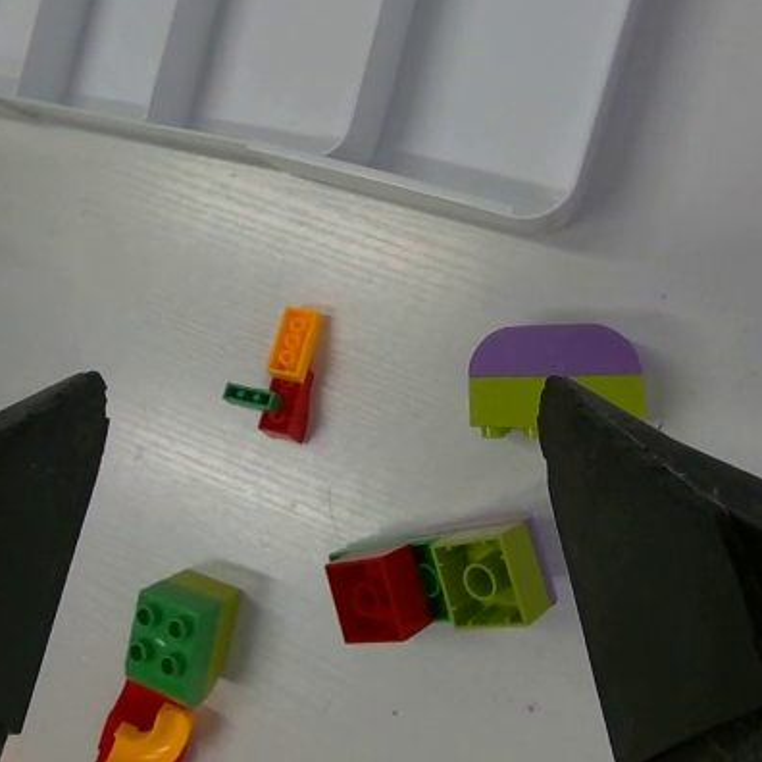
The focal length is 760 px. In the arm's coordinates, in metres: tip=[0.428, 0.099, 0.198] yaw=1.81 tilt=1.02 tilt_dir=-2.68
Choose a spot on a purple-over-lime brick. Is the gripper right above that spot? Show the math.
Purple-over-lime brick: pixel (526, 349)
Spot straight below the gripper: (473, 384)
Error right in the picture: about 0.021 m
Error up in the picture: about 0.013 m
Picture right, in the arm's axes = (cos(yaw), sin(yaw)) = (cos(1.81), sin(1.81)) = (-0.237, 0.972)
Picture up, in the arm's axes = (-sin(yaw), cos(yaw)) = (-0.972, -0.237)
Move = error right * picture right + error up * picture up = 0.021 * (-0.237, 0.972) + 0.013 * (-0.972, -0.237) = (-0.018, 0.017) m
New position = tip + move = (0.428, 0.099) + (-0.018, 0.017) = (0.410, 0.116) m
Distance to move = sqrt((-0.018)^2 + 0.017^2) = 0.025 m
Lined up (within 0.02 m)? 0.025 >= 0.02, so no
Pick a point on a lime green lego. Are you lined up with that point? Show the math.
Lime green lego: pixel (491, 572)
Spot straight below the gripper: (473, 384)
Error right in the picture: about 0.010 m
Error up in the picture: about -0.066 m
Picture right, in the arm's axes = (cos(yaw), sin(yaw)) = (cos(1.81), sin(1.81)) = (-0.237, 0.972)
Picture up, in the arm's axes = (-sin(yaw), cos(yaw)) = (-0.972, -0.237)
Move = error right * picture right + error up * picture up = 0.010 * (-0.237, 0.972) + (-0.066) * (-0.972, -0.237) = (0.062, 0.025) m
New position = tip + move = (0.428, 0.099) + (0.062, 0.025) = (0.490, 0.124) m
Distance to move = sqrt(0.062^2 + 0.025^2) = 0.067 m
Lined up (within 0.02 m)? 0.067 >= 0.02, so no
